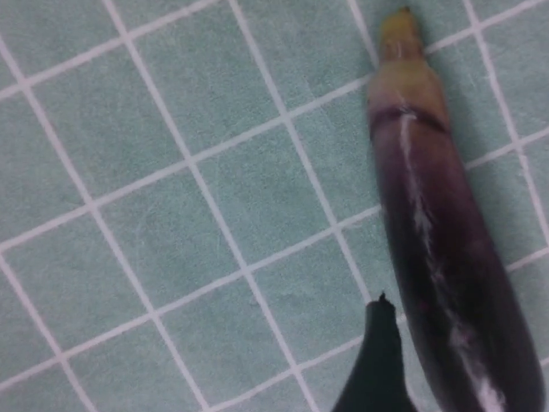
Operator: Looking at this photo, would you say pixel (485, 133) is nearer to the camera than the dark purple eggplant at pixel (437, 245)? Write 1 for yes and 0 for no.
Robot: 0
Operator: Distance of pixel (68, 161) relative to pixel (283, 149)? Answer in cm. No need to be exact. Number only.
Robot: 8
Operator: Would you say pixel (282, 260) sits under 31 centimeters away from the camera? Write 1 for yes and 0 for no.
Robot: 1
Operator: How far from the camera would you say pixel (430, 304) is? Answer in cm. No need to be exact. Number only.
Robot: 17
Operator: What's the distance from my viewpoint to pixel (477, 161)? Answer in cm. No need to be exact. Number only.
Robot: 20
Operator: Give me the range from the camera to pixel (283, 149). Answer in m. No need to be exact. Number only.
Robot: 0.20
